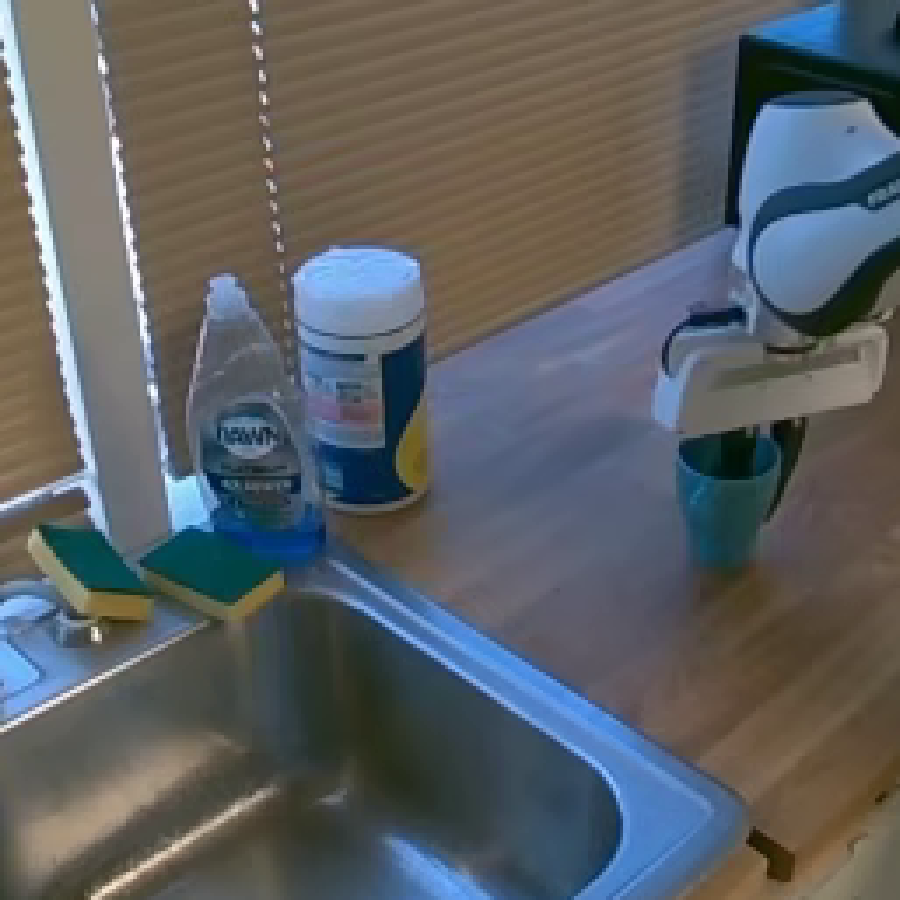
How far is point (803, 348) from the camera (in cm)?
105.8
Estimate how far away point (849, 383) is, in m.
1.112
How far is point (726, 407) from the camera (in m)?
1.069
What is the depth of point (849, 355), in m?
1.102
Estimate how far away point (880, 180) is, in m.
0.846
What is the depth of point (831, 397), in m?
1.110
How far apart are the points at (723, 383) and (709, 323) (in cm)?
4.8
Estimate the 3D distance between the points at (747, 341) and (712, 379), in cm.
3.8
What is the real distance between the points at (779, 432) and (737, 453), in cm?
4.7
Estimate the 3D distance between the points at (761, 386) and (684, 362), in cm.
7.6
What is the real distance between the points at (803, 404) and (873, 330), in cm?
7.7
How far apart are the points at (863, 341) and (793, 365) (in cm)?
6.3
